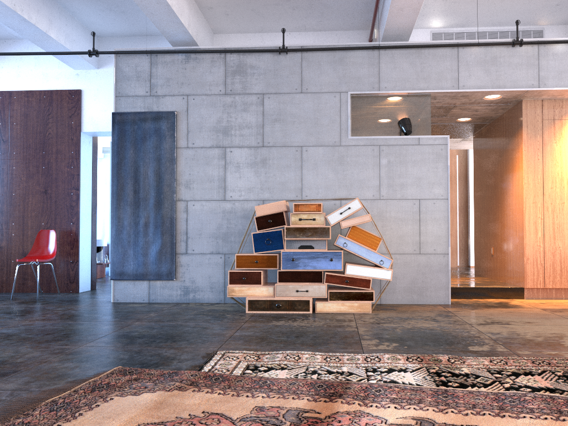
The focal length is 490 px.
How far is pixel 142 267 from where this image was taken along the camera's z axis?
252 inches

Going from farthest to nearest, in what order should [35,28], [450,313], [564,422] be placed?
[35,28] → [450,313] → [564,422]

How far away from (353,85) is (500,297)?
3.47 metres

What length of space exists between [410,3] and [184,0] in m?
2.73

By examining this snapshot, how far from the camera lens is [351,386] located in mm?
2676

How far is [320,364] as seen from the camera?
322 centimetres

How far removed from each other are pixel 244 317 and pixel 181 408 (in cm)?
289

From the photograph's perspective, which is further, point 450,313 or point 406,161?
point 406,161

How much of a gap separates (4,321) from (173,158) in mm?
2695

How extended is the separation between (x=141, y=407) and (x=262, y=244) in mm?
3374

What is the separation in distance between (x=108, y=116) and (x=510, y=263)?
6449 millimetres

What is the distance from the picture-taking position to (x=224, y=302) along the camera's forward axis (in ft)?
20.9

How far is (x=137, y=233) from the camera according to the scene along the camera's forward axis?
6422 mm

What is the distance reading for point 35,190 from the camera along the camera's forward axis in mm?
7615

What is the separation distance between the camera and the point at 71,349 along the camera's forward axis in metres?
3.74

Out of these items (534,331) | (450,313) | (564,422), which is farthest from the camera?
(450,313)

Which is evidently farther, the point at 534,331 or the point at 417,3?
the point at 417,3

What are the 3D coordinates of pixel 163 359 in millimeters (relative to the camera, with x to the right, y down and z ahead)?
(-985, 951, 3434)

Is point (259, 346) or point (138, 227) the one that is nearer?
point (259, 346)

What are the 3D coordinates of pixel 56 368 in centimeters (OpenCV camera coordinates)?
(-163, 95, 322)

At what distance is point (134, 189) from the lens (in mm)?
6444

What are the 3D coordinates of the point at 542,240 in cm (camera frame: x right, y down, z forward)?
(321, 23, 663)

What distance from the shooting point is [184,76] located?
648cm
